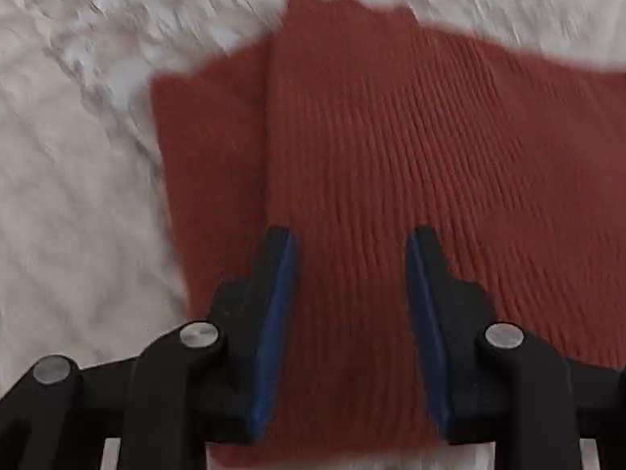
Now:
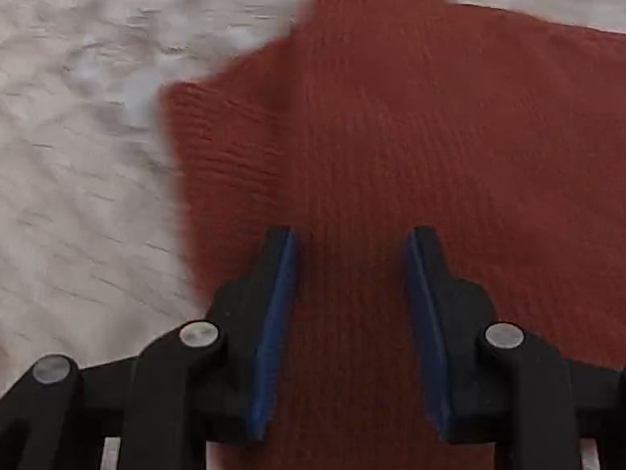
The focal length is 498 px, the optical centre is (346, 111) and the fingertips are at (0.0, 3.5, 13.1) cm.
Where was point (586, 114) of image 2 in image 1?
[534, 136]
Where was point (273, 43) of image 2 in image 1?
[253, 46]
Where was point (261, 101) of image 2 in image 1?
[242, 99]
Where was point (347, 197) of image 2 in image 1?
[327, 198]
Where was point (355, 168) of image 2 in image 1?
[334, 172]
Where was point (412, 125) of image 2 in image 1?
[385, 135]
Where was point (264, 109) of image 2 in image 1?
[245, 106]
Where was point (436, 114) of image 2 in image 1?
[400, 124]
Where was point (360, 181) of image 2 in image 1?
[338, 184]
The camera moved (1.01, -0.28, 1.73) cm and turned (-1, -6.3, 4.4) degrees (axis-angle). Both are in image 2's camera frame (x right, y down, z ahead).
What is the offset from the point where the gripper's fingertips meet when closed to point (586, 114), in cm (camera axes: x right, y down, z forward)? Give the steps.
In image 1: (534, 136)
Lens distortion: too large to triangulate
Depth: about 18.9 cm
Right of the camera: about 9.9 cm
Down from the camera: about 0.1 cm
From the fingertips = (right, down, depth) - fingertips = (9.9, 0.1, 18.9) - (0.0, 3.5, 13.1) = (9.9, -3.4, 5.8) cm
Between the fingers? no
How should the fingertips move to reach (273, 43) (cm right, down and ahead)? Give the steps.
In image 1: (253, 46)
Lens distortion: small
With the camera's turn undone = (253, 46) rotated by (1, 6.3, -4.4) degrees = (304, 43)
Shift in x = 304 - 273 = 31 px
Pixels from centre = 304 - 346 = -42 px
Depth = (focal length * move right - pixels from centre * move ahead) / shift = (498 * 1.01 - (-42) * 1.73) / 31 = (502.98 - (-72.66)) / 31 = 575.64 / 31 = 18.6 cm
Right of the camera = (x - centre x) * depth / focal length = (273 - 346) * 18.6 / 498 = -2.7 cm
Down from the camera = (y - centre y) * depth / focal length = (43 - 111) * 18.6 / 498 = -2.5 cm
From the fingertips = (right, down, depth) - fingertips = (-2.7, -2.5, 18.6) - (0.0, 3.5, 13.1) = (-2.7, -6.0, 5.5) cm
Between the fingers? no
